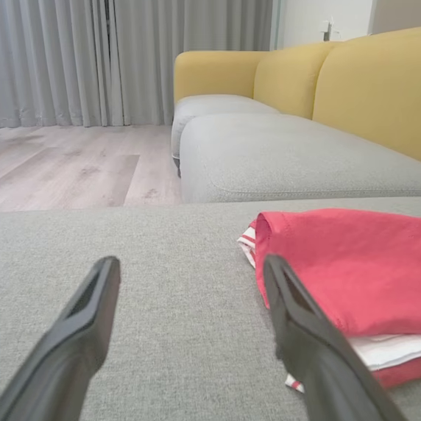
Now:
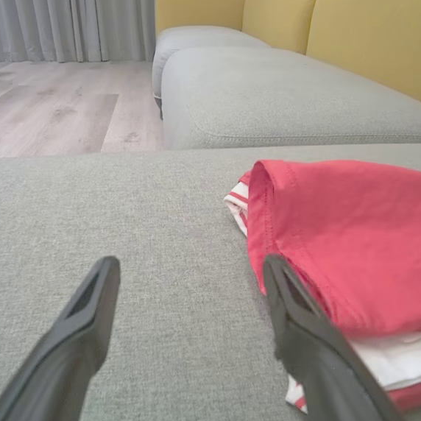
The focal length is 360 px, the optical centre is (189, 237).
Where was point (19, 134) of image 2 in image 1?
[48, 190]
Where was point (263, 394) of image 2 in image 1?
[268, 380]
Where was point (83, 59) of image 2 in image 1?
[107, 124]
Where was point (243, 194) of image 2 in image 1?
[252, 237]
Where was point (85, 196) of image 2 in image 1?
[124, 239]
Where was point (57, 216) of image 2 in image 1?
[104, 254]
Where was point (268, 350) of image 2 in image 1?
[272, 350]
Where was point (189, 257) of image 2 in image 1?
[210, 284]
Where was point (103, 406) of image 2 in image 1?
[148, 386]
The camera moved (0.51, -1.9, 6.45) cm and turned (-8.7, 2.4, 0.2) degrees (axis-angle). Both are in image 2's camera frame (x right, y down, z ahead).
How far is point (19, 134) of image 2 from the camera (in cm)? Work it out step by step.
Same point in image 1: (48, 190)
Lens distortion: small
With the camera's turn undone = (48, 190) rotated by (8.7, -2.4, -0.2) degrees = (25, 132)
Shift in x = 25 - 19 = 6 px, too small to triangulate
Estimated depth ≈ 159.6 cm
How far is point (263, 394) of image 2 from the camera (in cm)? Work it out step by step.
Same point in image 1: (268, 380)
Lens distortion: small
With the camera's turn undone = (268, 380) rotated by (8.7, -2.4, -0.2) degrees = (249, 319)
Shift in y = 319 - 394 = -75 px
Pixels from centre = 319 - 237 = 82 px
Depth = (focal length * move down - pixels from centre * move ahead) / shift = (360 * (-1.9) - 82 * 6.45) / (-75) = (-684 - 528.9) / (-75) = -1212.9 / (-75) = 16.2 cm
